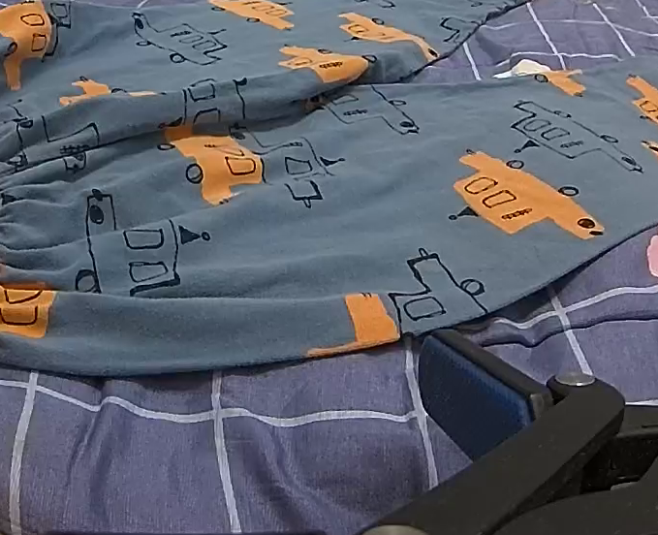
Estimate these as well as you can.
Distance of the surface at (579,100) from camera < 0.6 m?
yes
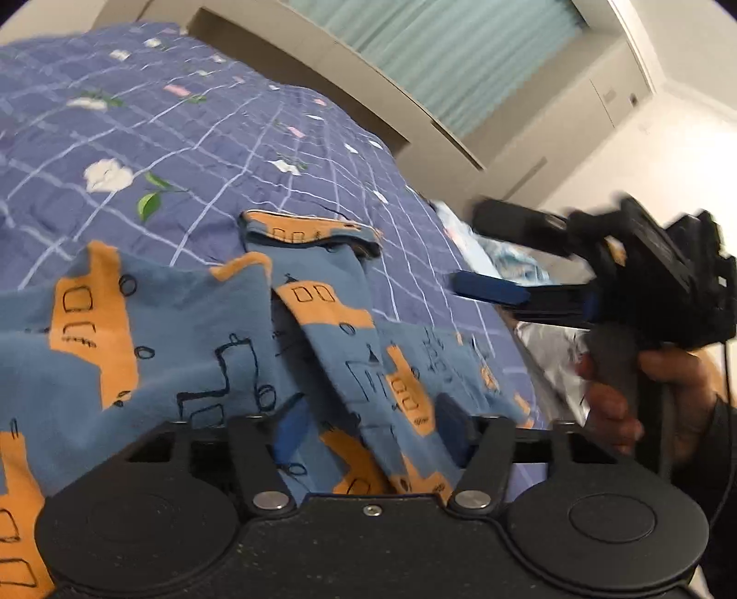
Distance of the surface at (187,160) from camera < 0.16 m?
no
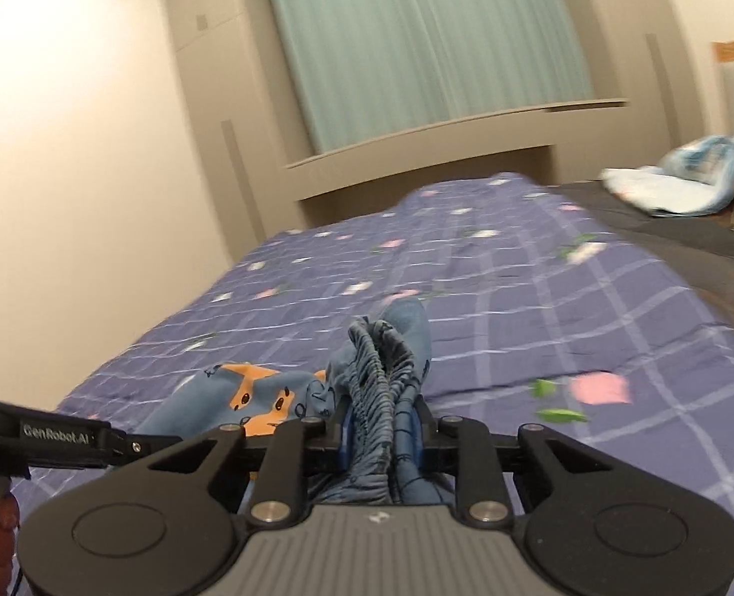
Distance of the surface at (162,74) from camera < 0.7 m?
no
